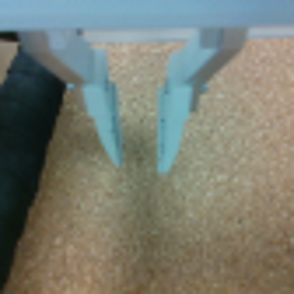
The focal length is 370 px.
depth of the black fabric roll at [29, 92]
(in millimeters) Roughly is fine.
Estimated at 174mm.
